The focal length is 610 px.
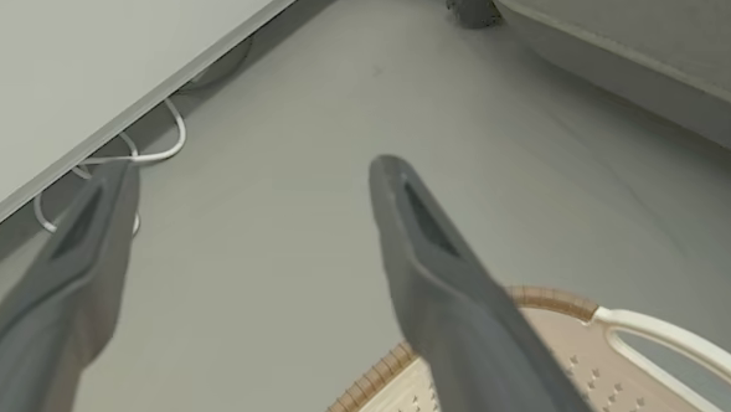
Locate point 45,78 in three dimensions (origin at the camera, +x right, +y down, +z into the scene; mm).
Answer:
(-301, -119, 531)

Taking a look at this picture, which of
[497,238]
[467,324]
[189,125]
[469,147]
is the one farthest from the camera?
[189,125]

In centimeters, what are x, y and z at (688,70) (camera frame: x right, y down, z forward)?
(23.7, -10.2, 47.7)

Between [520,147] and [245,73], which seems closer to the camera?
[520,147]

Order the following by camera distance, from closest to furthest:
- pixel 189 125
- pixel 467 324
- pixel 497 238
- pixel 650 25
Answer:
pixel 467 324, pixel 650 25, pixel 497 238, pixel 189 125

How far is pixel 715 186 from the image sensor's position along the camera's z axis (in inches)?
22.74

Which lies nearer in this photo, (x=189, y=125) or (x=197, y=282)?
(x=197, y=282)

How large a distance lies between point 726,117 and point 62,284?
1.715 feet

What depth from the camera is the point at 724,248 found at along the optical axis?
1.785 ft

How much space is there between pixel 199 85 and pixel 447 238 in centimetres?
70.7

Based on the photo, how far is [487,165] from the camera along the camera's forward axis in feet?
2.04

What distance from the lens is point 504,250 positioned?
56.7 centimetres

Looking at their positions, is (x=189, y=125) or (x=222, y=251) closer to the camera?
(x=222, y=251)

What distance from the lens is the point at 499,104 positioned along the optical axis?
66.7 centimetres

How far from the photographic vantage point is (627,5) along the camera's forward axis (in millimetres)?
475

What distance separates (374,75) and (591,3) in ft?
0.90

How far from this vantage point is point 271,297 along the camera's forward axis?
0.57 meters

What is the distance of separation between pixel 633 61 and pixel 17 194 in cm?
57.8

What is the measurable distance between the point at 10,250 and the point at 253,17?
38.2cm

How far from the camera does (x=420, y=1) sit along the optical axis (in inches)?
30.68

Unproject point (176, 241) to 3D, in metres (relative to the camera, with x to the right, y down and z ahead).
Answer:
(-0.193, 0.037, 0.615)

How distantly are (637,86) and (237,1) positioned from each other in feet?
1.33

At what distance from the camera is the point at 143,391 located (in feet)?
1.73
